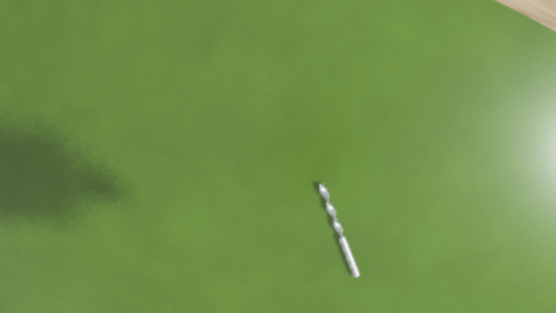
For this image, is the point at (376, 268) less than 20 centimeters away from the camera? No
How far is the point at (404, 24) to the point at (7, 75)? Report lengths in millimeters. About 254 millimeters
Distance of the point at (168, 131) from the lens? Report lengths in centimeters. About 26.2 centimeters
